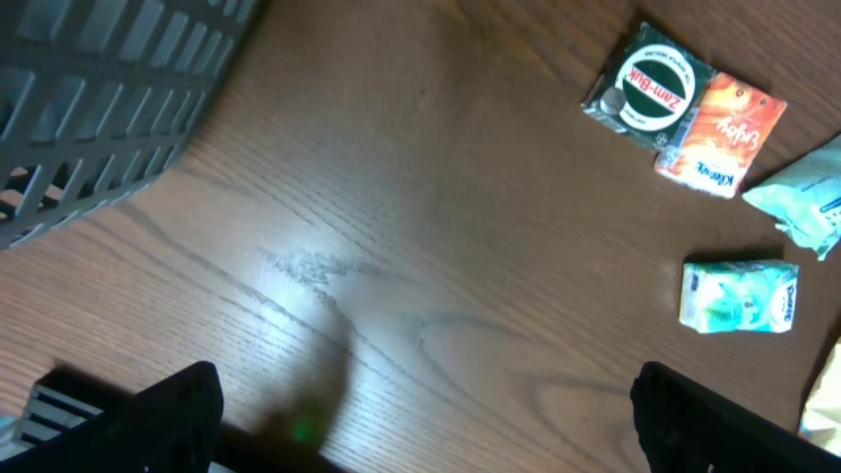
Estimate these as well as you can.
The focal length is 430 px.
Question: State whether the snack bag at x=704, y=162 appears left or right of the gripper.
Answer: Right.

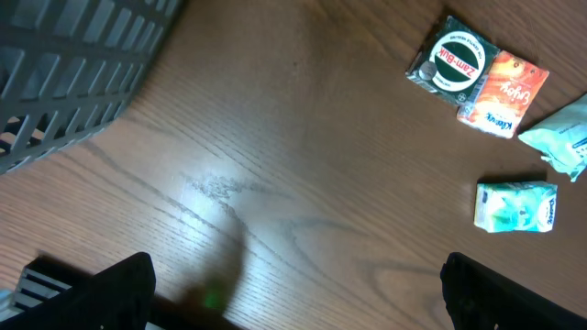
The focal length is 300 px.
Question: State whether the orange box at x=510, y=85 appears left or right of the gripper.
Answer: Right.

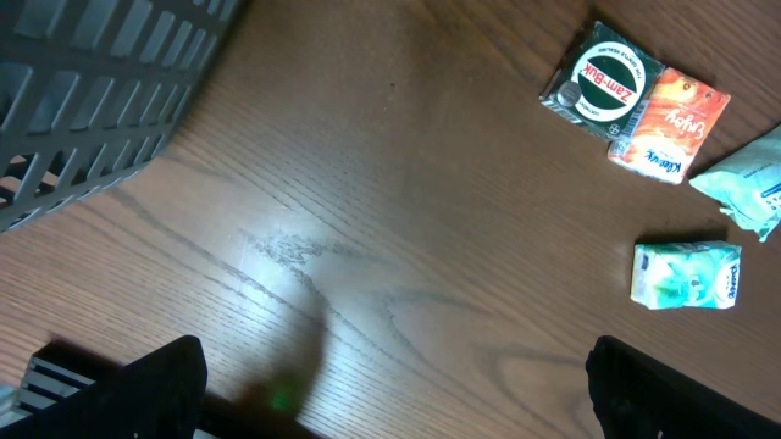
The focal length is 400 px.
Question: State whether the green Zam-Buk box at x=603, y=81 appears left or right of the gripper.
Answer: Right.

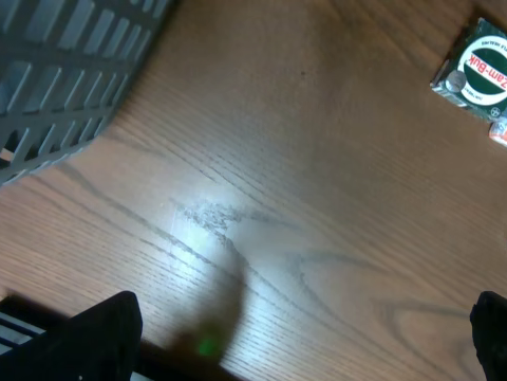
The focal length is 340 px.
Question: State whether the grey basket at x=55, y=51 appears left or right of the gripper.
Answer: Left.

